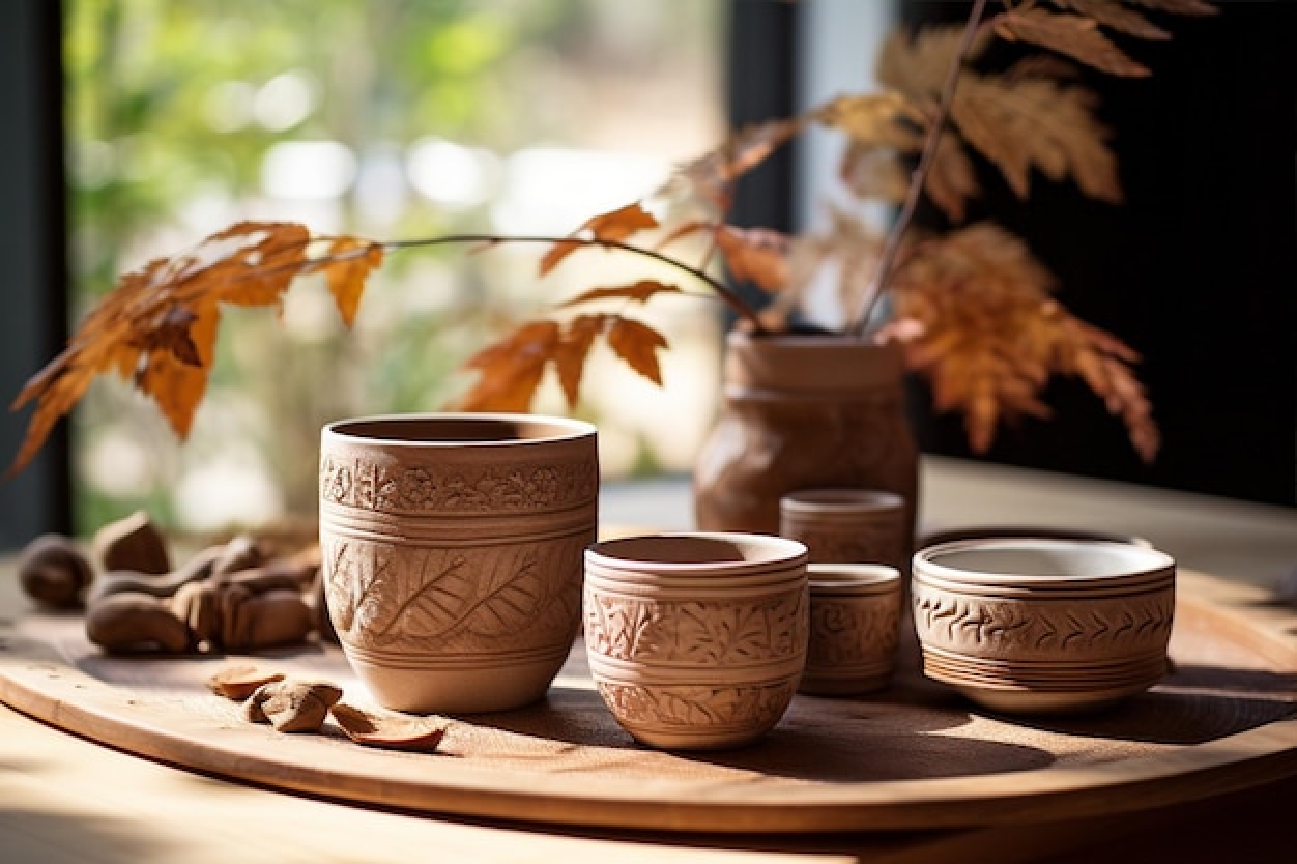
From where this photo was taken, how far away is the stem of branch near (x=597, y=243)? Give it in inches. Roughly 40.0 in.
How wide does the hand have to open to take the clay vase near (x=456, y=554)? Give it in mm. Roughly 86 mm.
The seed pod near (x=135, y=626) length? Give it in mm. Roughly 39 mm.
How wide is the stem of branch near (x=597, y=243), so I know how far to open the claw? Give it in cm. Roughly 0.4 cm.
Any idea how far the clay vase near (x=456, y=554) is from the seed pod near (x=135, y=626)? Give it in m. Roughly 0.177 m.
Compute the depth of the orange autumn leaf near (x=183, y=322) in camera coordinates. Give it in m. Roughly 0.968 m.
